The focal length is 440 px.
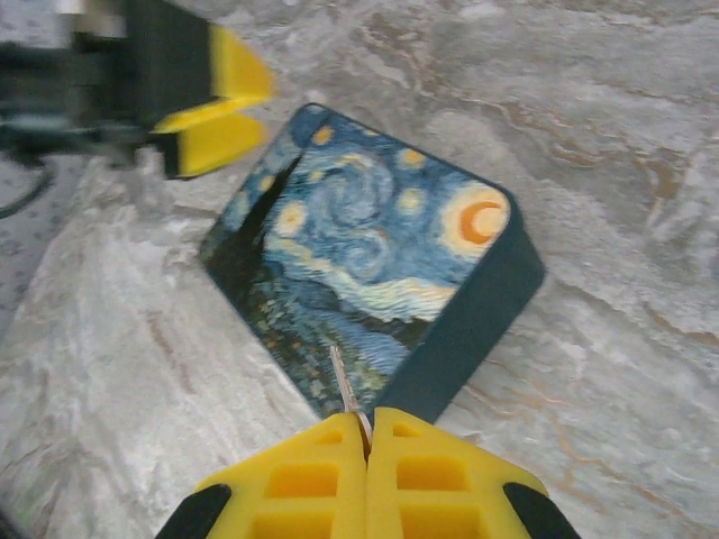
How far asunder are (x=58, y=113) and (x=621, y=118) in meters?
0.287

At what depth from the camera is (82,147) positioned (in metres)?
0.194

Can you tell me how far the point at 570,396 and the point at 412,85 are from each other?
254mm

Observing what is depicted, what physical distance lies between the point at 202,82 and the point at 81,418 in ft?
1.259

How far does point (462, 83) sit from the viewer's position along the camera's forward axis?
0.319 metres

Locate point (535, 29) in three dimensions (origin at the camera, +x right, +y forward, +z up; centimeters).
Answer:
(12.0, 30.1, 16.6)

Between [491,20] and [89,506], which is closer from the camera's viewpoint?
[491,20]

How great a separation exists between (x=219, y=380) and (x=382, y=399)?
0.199 metres

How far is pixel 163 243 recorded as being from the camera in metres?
0.455

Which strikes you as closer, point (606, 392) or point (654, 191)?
point (606, 392)

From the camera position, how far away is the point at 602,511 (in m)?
0.187

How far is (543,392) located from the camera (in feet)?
0.712

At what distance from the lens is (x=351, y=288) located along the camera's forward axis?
208 mm

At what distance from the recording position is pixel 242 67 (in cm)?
19.8

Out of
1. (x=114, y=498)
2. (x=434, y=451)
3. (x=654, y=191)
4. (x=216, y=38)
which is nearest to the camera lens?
(x=434, y=451)

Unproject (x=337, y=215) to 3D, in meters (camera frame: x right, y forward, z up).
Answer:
(-0.013, 0.230, 0.028)

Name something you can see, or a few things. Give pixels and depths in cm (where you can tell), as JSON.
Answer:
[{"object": "key", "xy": [346, 393]}, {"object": "painted box", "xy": [371, 248], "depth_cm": 21.0}]

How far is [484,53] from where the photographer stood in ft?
1.044
